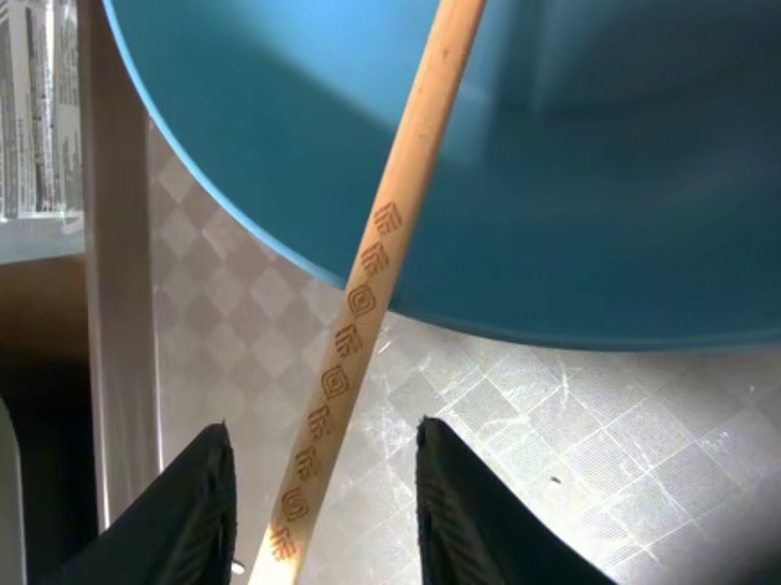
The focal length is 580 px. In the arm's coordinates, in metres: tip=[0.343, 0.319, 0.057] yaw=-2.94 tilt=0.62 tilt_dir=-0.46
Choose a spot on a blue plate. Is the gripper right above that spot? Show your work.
Blue plate: at (659, 210)
Spot straight below the gripper: (311, 473)
Offset right in the picture ≈ 0.049 m
Offset up in the picture ≈ 0.043 m
Picture right, in the arm's axes = (cos(yaw), sin(yaw)) = (cos(-2.94), sin(-2.94)) = (-0.980, -0.200)
Picture up, in the arm's axes = (-sin(yaw), cos(yaw)) = (0.200, -0.980)
Move = offset right · picture right + offset up · picture up = 0.049 · (-0.980, -0.200) + 0.043 · (0.200, -0.980) = (-0.039, -0.052) m
Target = tip + move = (0.343, 0.319) + (-0.039, -0.052) = (0.304, 0.267) m
Length of the move = √((-0.039)² + (-0.052)²) = 0.065 m
Lined up (within 0.02 m)? 0.065 ≥ 0.02, so no
